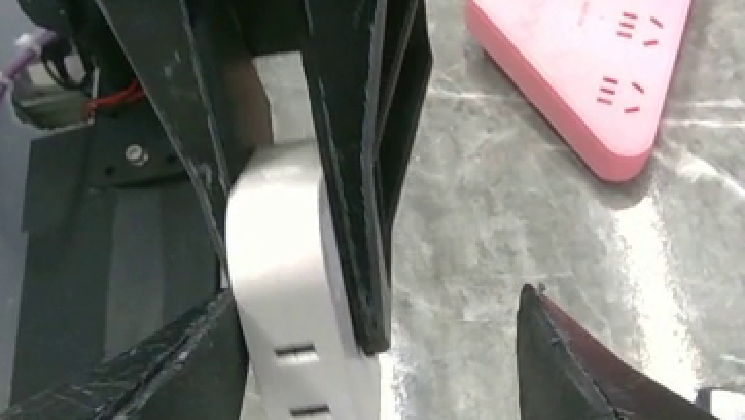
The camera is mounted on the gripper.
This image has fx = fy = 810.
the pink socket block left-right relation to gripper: Right
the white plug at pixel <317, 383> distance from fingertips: 2.1 centimeters
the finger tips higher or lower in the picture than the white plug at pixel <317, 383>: Higher
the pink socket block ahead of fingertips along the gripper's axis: 26.7 centimeters
